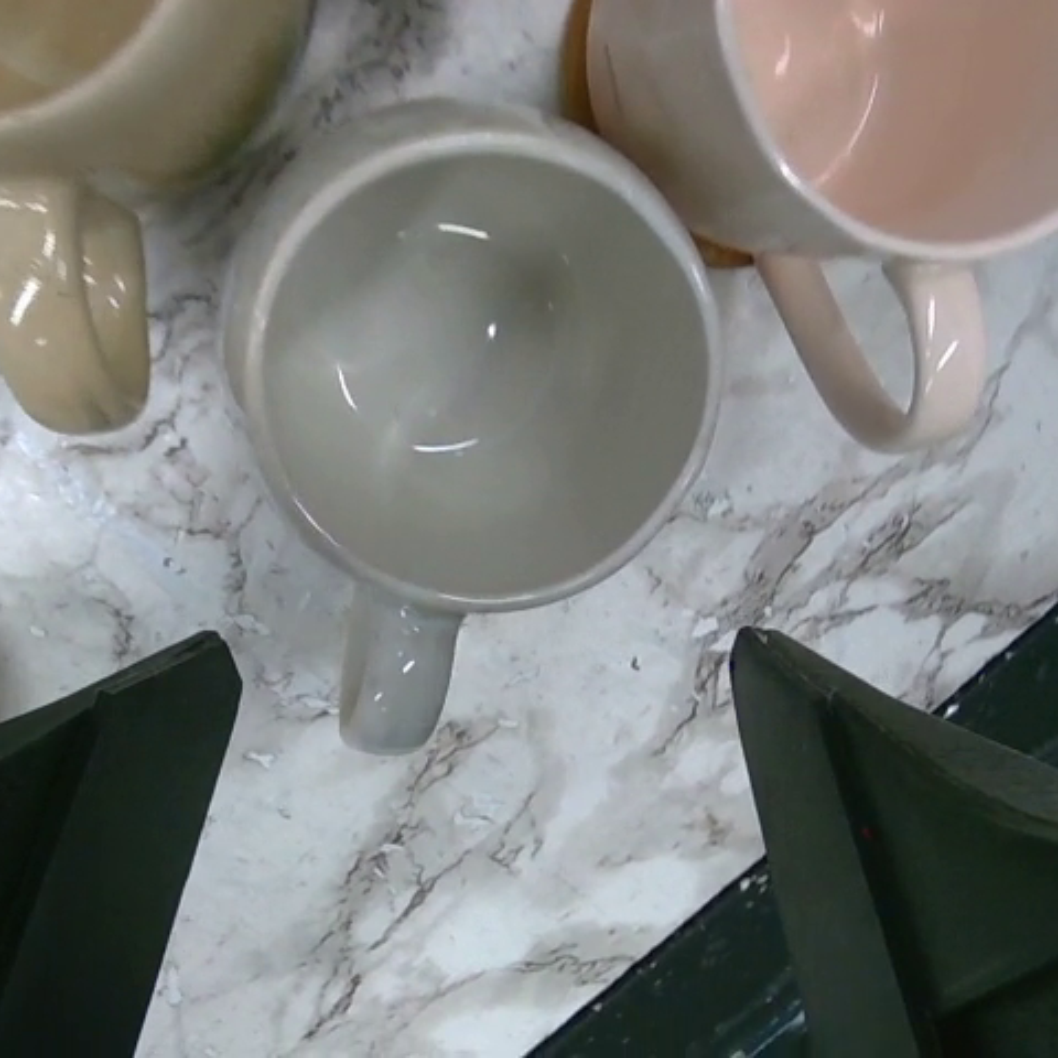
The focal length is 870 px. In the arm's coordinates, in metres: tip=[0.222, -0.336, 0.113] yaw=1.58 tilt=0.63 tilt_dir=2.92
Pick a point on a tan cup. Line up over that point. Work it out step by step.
Tan cup: pixel (23, 111)
Where the gripper would land: (473, 622)
Error right in the picture ≈ -0.061 m
Error up in the picture ≈ 0.084 m
Picture right, in the arm's axes = (cos(yaw), sin(yaw)) = (cos(1.58), sin(1.58)) = (-0.009, 1.000)
Picture up, in the arm's axes = (-sin(yaw), cos(yaw)) = (-1.000, -0.009)
Move = error right × picture right + error up × picture up = -0.061 × (-0.009, 1.000) + 0.084 × (-1.000, -0.009) = (-0.083, -0.062) m
Goal = tip + move = (0.222, -0.336) + (-0.083, -0.062) = (0.139, -0.398) m
Length of the move = √((-0.083)² + (-0.062)²) = 0.104 m
Lined up before moving (within 0.02 m)? 0.104 ≥ 0.02, so no
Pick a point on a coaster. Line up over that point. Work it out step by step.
Coaster: pixel (576, 104)
Where the gripper would land: (473, 622)
Error right in the picture ≈ 0.036 m
Error up in the picture ≈ 0.105 m
Picture right, in the arm's axes = (cos(yaw), sin(yaw)) = (cos(1.58), sin(1.58)) = (-0.009, 1.000)
Picture up, in the arm's axes = (-sin(yaw), cos(yaw)) = (-1.000, -0.009)
Move = error right × picture right + error up × picture up = 0.036 × (-0.009, 1.000) + 0.105 × (-1.000, -0.009) = (-0.105, 0.035) m
Goal = tip + move = (0.222, -0.336) + (-0.105, 0.035) = (0.117, -0.301) m
Length of the move = √((-0.105)² + 0.035²) = 0.111 m
Lined up before moving (within 0.02 m)? 0.111 ≥ 0.02, so no
